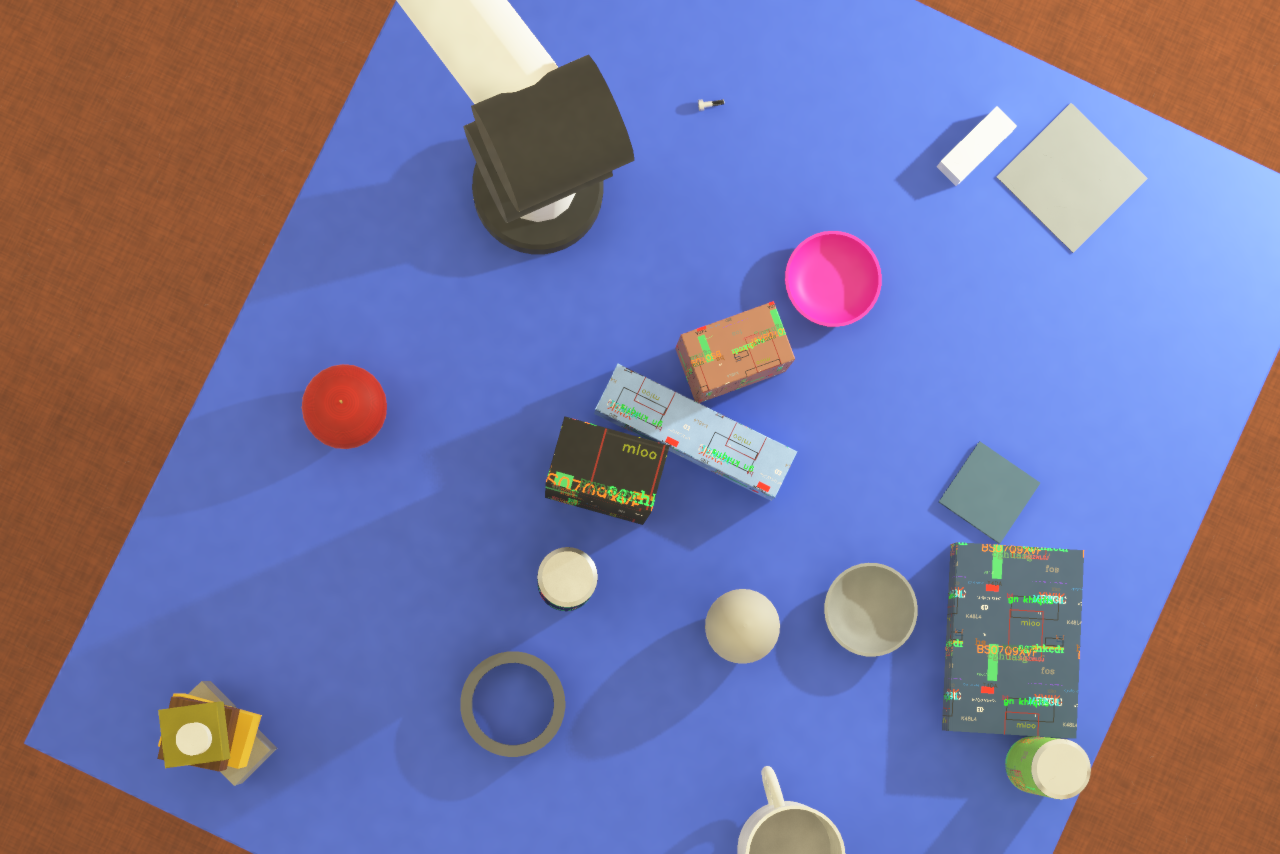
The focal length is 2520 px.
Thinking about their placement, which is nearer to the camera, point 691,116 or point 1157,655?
point 691,116

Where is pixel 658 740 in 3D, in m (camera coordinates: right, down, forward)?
(0.017, 0.292, 2.352)

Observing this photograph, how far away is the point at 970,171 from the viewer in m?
2.398

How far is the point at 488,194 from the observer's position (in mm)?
2363

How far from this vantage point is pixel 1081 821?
10.739ft

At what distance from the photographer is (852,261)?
2.401 m

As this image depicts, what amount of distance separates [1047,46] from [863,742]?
134.0 centimetres

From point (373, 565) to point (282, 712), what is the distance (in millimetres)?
159

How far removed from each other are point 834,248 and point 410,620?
20.97 inches

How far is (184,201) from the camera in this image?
10.854 ft

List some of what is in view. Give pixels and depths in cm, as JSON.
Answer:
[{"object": "box", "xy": [695, 432], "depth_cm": 234.4}, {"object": "bowl", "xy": [833, 278], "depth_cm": 239.9}]

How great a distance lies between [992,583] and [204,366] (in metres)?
1.318

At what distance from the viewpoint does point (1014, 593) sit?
234.5 cm

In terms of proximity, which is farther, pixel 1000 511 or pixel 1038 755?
pixel 1000 511

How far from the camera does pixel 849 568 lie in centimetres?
235.1

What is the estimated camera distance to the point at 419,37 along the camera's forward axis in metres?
2.411

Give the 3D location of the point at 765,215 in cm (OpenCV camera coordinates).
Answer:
(12.0, -20.2, 240.7)

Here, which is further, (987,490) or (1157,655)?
(1157,655)
